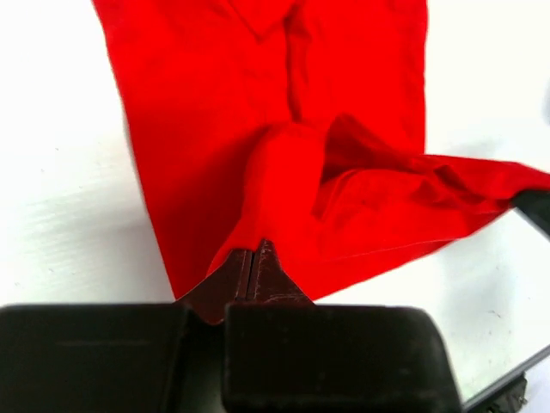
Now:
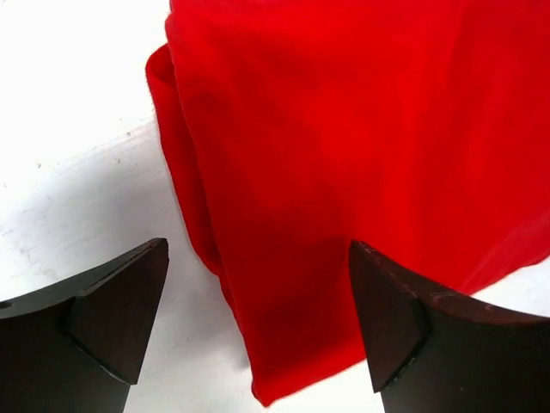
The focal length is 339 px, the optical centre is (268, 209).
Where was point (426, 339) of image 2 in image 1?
on the gripper
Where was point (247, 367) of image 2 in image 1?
hidden
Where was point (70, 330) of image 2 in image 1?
on the gripper
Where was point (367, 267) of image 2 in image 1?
on the gripper
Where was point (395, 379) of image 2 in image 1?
on the gripper
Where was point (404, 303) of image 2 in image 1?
on the gripper
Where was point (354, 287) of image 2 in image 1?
on the gripper
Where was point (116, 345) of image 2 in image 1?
on the gripper
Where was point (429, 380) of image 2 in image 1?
on the gripper
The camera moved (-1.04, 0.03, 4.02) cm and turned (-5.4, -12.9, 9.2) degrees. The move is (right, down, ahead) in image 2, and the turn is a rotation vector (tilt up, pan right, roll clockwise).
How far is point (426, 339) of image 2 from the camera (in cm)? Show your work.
Match in image 1: it moves with the camera, so can't triangulate
Estimated depth: about 7.5 cm
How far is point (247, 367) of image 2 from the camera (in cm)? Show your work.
Match in image 1: hidden, so can't triangulate
Estimated depth: about 22.4 cm
